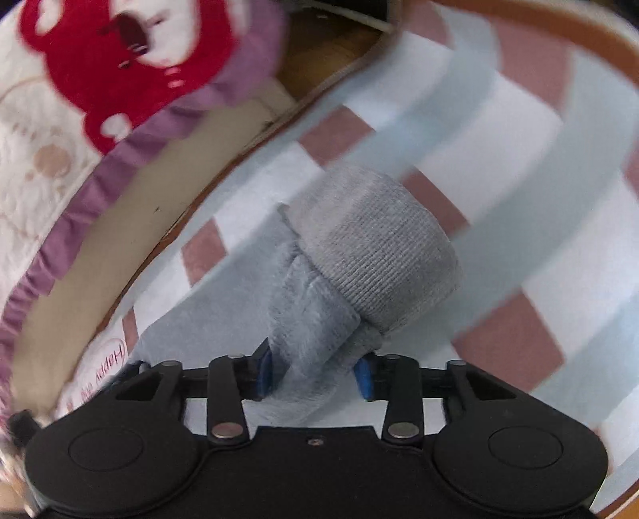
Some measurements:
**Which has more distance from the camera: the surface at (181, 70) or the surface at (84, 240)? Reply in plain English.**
The surface at (84, 240), it's more distant.

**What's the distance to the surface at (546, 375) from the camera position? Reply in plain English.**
Approximately 15.8cm.

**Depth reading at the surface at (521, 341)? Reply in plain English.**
Approximately 17.3cm.

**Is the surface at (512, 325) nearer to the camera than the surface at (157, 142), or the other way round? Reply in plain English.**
Closer: the surface at (512, 325)

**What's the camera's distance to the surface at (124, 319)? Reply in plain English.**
41.5cm, roughly.

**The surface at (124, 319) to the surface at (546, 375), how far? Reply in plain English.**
They're about 55.6cm apart.

